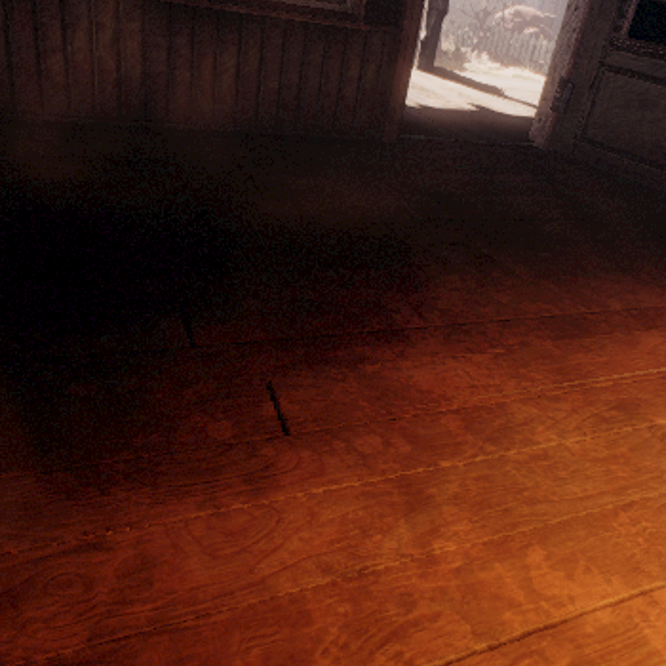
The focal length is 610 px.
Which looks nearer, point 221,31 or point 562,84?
point 221,31

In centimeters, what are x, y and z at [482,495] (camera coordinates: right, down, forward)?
(42, 45, 170)

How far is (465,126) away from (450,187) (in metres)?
2.03

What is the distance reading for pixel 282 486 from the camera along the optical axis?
5.37ft

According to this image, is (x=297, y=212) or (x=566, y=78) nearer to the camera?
(x=297, y=212)

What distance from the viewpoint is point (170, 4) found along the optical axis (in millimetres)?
3826

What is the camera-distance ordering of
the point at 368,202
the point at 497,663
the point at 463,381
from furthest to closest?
the point at 368,202
the point at 463,381
the point at 497,663

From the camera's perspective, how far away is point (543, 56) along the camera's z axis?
63.7 feet

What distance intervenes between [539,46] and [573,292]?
1988 cm

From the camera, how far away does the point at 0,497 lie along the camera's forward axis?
1.50 metres

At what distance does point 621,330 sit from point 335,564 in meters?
1.82

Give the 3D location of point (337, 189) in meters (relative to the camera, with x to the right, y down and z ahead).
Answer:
(0.04, -0.89, 3.67)

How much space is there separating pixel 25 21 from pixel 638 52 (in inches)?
172

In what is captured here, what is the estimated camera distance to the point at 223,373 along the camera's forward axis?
2.00 metres

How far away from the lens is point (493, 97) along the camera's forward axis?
7.44 metres

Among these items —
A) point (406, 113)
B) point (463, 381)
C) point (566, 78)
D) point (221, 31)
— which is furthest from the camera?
point (406, 113)

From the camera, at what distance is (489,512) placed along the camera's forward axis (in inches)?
64.8

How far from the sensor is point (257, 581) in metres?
1.40

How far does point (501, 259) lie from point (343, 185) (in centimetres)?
117

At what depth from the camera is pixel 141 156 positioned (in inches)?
144

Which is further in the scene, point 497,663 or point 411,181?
point 411,181

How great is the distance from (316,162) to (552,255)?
1.71 metres

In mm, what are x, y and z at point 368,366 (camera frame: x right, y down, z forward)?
(130, 110, 2135)
